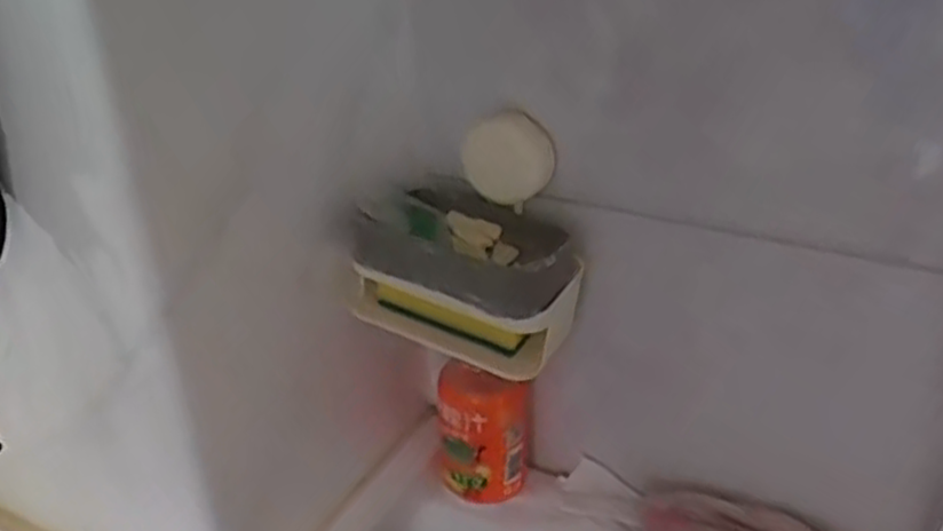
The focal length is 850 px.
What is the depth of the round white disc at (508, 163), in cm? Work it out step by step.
Edges: (508, 109), (508, 205)
True size ≈ 6.1 cm
Apparent size = 205 - 109 = 96 px
Depth = focal length × true size / apparent size = 850 × 6.1 / 96 = 54.0 cm
